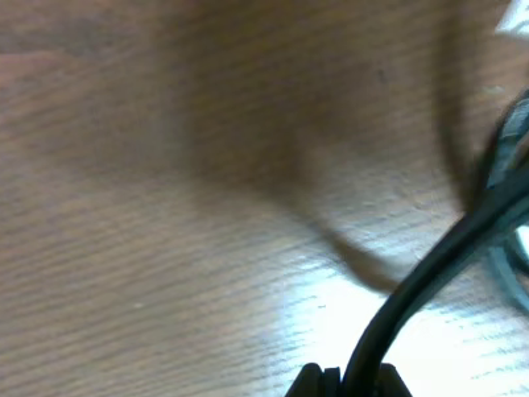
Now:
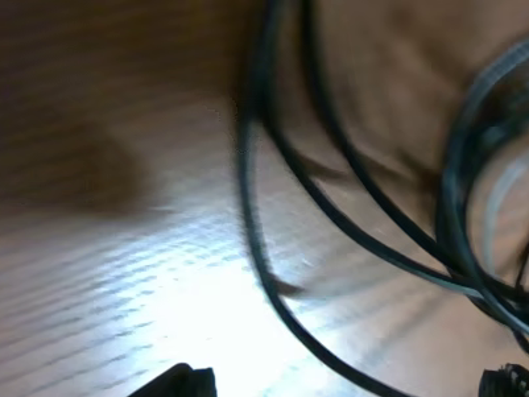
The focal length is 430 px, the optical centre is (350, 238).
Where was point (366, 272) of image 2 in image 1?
out of view
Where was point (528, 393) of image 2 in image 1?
on the gripper
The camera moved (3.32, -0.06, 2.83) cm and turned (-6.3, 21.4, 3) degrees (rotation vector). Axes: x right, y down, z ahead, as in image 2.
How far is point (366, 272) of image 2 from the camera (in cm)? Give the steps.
Same point in image 1: out of view, so can't triangulate
Depth by eye ≈ 17.2 cm
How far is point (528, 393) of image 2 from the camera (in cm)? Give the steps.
Same point in image 1: it moves with the camera, so can't triangulate
Depth by eye ≈ 8.2 cm
